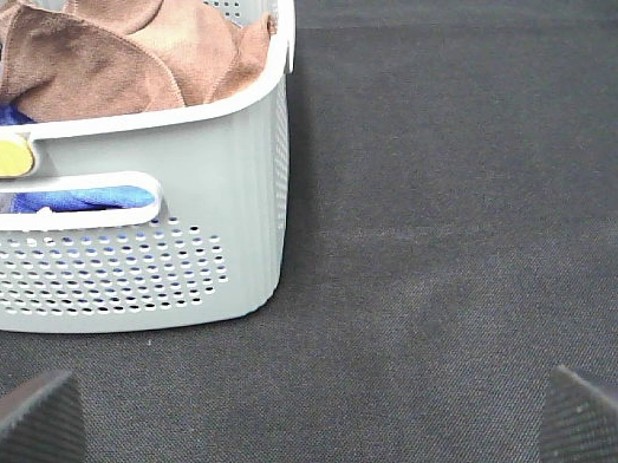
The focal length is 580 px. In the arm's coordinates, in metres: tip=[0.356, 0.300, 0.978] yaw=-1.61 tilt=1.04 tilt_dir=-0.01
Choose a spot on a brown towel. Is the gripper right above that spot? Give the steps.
Brown towel: pixel (127, 60)
Spot straight below the gripper: below the picture
Gap right in the picture ≈ -0.148 m
Gap up in the picture ≈ 0.354 m
Picture right, in the arm's axes = (cos(yaw), sin(yaw)) = (cos(-1.61), sin(-1.61)) = (-0.039, -0.999)
Picture up, in the arm's axes = (-sin(yaw), cos(yaw)) = (0.999, -0.039)
Move = gap right · picture right + gap up · picture up = -0.148 · (-0.039, -0.999) + 0.354 · (0.999, -0.039) = (0.359, 0.134) m
New position = tip + move = (0.356, 0.300) + (0.359, 0.134) = (0.715, 0.434) m
Length of the move = √(0.359² + 0.134²) = 0.383 m
Lined up (within 0.02 m)? 0.383 ≥ 0.02, so no
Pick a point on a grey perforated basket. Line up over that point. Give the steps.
Grey perforated basket: pixel (175, 254)
Spot straight below the gripper: below the picture
Gap right in the picture ≈ -0.087 m
Gap up in the picture ≈ 0.172 m
Picture right, in the arm's axes = (cos(yaw), sin(yaw)) = (cos(-1.61), sin(-1.61)) = (-0.039, -0.999)
Picture up, in the arm's axes = (-sin(yaw), cos(yaw)) = (0.999, -0.039)
Move = gap right · picture right + gap up · picture up = -0.087 · (-0.039, -0.999) + 0.172 · (0.999, -0.039) = (0.175, 0.080) m
New position = tip + move = (0.356, 0.300) + (0.175, 0.080) = (0.531, 0.380) m
Length of the move = √(0.175² + 0.080²) = 0.192 m
Lined up already (within 0.02 m)? 0.192 ≥ 0.02, so no
